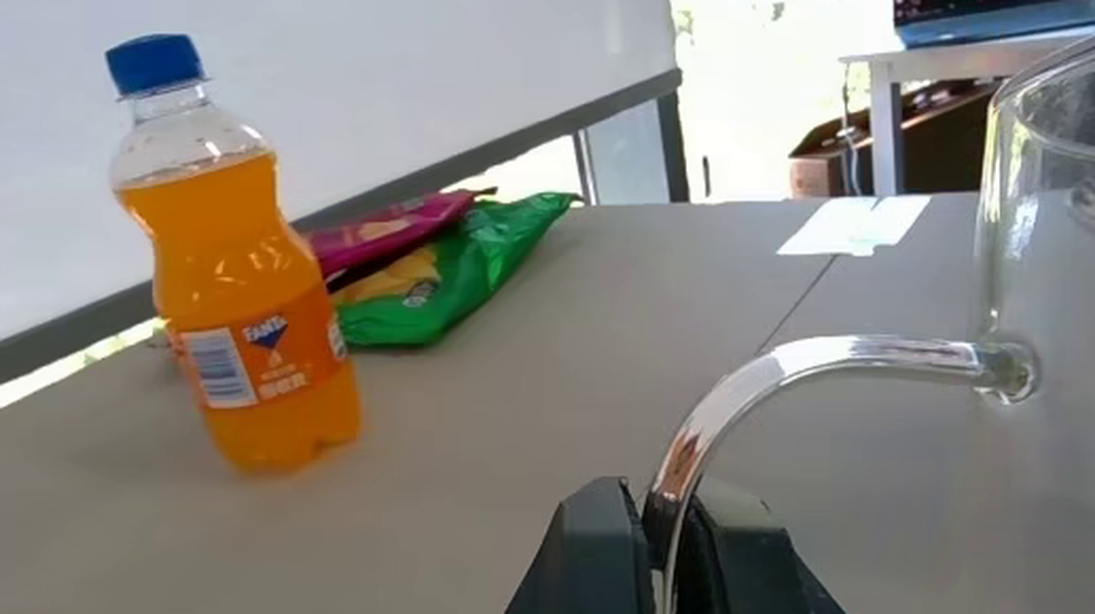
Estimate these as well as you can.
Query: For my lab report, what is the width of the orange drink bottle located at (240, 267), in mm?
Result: Somewhere near 53 mm.
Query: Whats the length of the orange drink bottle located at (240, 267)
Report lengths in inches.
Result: 6.4 in end to end.
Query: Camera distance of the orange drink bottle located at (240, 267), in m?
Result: It's about 0.301 m away.
